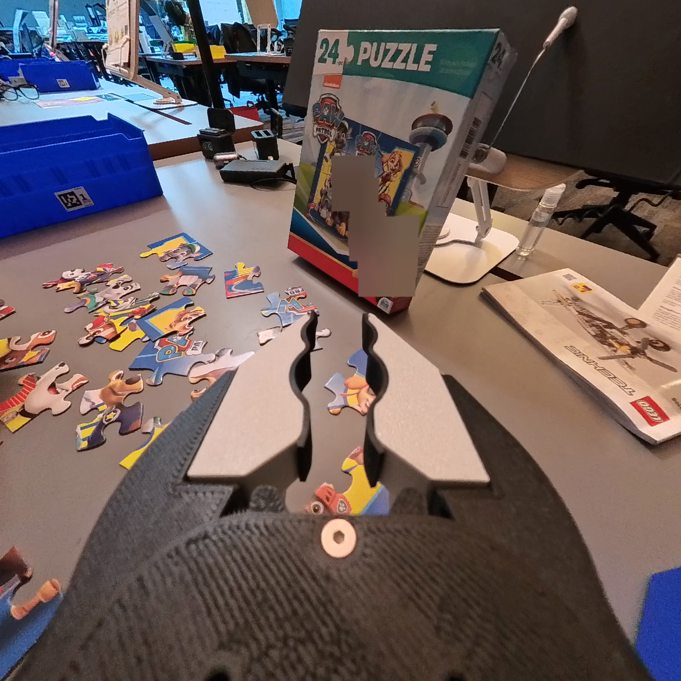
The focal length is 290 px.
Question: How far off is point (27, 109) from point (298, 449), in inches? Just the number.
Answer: 67.4

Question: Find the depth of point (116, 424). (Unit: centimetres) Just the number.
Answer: 23.0

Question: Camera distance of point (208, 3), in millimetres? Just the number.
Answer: 4617

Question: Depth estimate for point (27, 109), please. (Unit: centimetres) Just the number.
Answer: 103.4

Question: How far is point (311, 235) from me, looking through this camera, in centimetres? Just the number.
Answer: 34.6

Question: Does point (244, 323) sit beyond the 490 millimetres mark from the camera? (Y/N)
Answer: N

